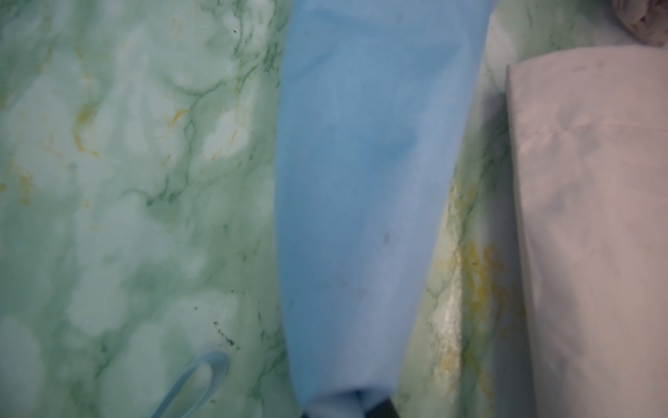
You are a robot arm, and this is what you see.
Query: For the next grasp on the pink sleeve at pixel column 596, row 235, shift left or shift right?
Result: Right
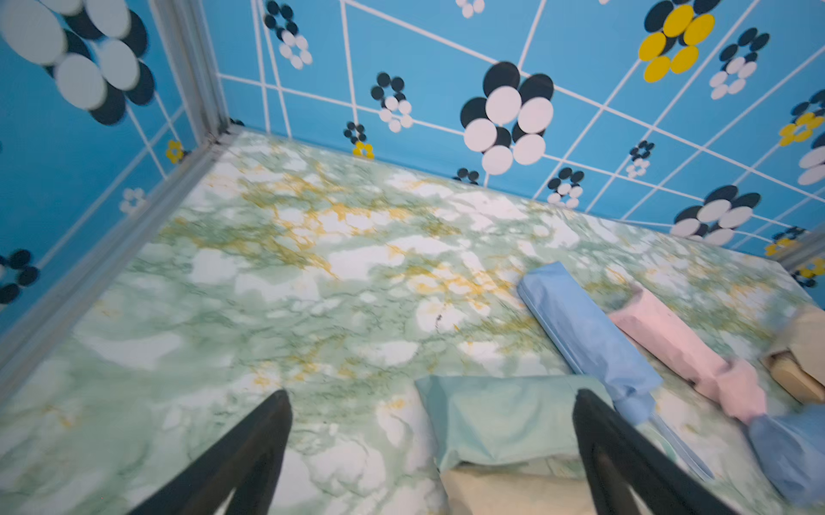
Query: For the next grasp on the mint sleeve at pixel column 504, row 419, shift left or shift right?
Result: Right
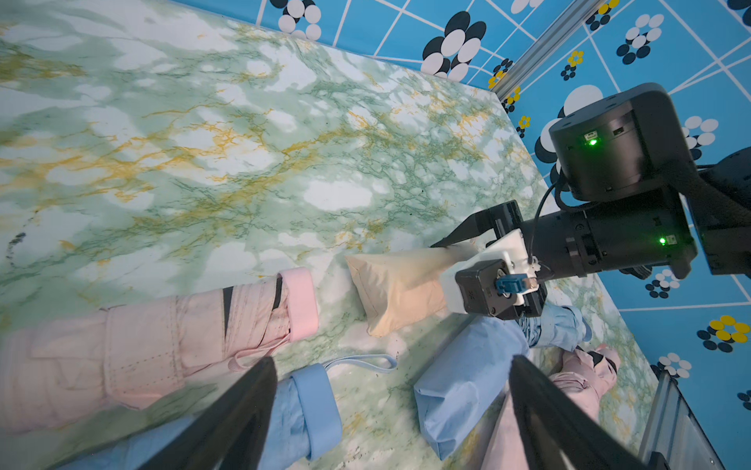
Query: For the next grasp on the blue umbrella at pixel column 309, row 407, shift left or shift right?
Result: Left
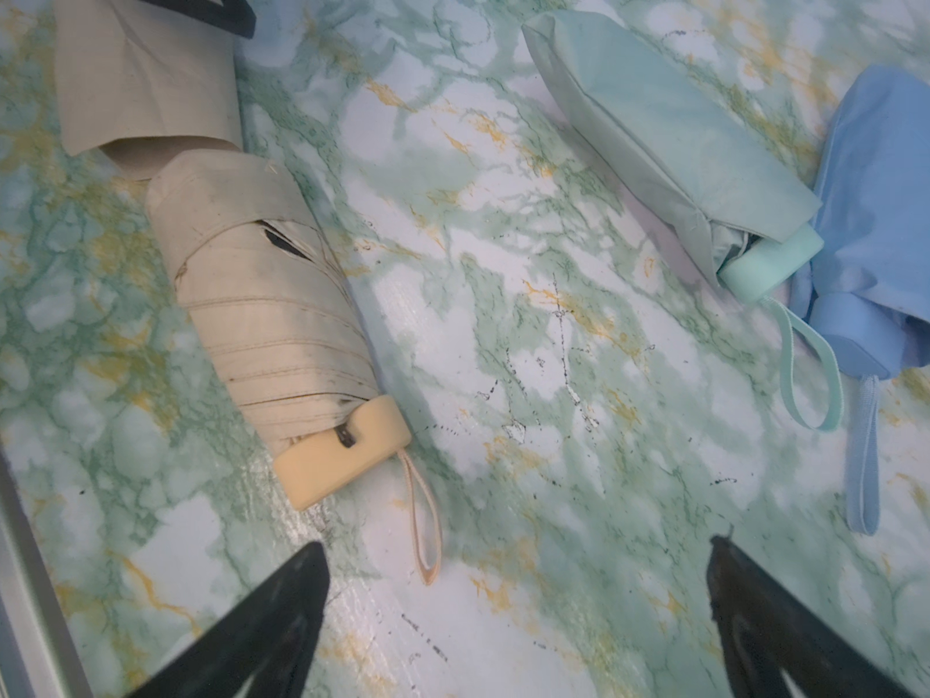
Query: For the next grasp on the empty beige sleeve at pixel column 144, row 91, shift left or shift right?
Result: Left
